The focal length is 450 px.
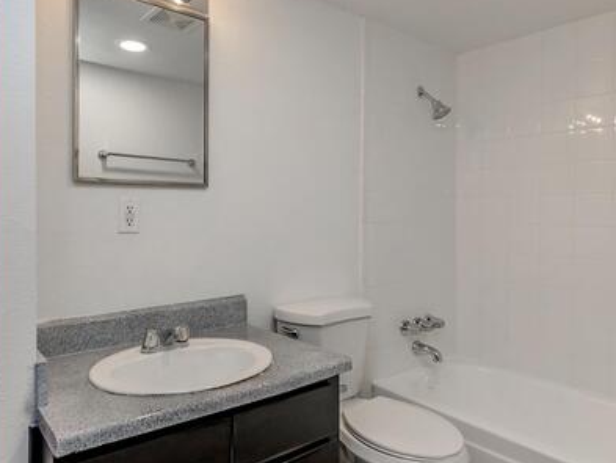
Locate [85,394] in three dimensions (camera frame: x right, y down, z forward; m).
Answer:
(-0.52, 0.38, 1.02)

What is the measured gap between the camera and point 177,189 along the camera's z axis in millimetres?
1572

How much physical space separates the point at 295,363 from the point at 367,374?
110 cm

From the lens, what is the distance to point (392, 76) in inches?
92.7

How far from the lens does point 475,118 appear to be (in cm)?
271

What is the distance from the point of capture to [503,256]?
103 inches

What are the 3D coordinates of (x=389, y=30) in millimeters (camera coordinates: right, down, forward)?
(412, -1035, 2322)

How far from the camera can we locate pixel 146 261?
4.93 feet

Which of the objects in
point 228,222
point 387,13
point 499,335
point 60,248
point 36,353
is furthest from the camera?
point 499,335

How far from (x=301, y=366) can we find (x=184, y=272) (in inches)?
23.2

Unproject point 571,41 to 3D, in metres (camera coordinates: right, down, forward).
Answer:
(1.31, -0.95, 2.33)

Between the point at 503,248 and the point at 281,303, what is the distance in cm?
141

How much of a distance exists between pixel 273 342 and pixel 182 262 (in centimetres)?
43

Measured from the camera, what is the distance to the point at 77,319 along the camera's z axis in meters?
1.34

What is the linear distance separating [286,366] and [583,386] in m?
1.83

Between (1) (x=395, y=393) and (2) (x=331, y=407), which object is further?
(1) (x=395, y=393)

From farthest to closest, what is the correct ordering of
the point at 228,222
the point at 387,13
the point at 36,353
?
the point at 387,13
the point at 228,222
the point at 36,353

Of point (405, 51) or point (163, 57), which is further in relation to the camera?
point (405, 51)

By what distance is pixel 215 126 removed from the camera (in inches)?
65.8

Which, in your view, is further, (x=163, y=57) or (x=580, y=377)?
(x=580, y=377)

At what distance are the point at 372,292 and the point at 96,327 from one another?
4.39ft

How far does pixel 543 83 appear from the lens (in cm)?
244

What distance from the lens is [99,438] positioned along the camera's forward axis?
862 mm
